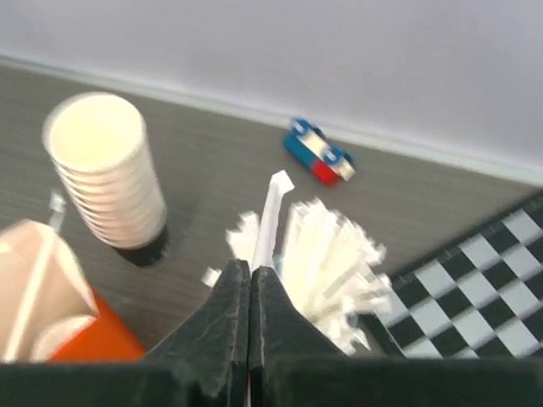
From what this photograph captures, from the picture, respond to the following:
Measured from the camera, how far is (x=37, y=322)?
48.0cm

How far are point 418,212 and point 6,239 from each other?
1.687ft

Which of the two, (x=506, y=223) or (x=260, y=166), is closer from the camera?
(x=506, y=223)

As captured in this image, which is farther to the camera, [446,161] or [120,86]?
[120,86]

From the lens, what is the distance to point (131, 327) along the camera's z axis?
0.641 metres

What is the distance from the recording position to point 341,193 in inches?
28.70

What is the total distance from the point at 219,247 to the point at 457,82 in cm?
37.7

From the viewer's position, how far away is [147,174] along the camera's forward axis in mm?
510

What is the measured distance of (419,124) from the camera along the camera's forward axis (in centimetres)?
74.3

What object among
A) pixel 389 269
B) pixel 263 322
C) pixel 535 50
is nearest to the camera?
pixel 263 322

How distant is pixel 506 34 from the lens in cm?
58.3

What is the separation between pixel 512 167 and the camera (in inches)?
29.27

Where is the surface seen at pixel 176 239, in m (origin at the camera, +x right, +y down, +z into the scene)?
(-0.130, 0.050, 0.701)

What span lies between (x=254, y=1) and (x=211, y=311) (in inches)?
24.04

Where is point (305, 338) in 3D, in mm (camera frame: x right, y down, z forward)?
(6, 24, 89)

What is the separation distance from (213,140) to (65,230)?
25.2 centimetres

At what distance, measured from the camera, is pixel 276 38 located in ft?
2.253

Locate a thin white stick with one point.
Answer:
[275, 205]
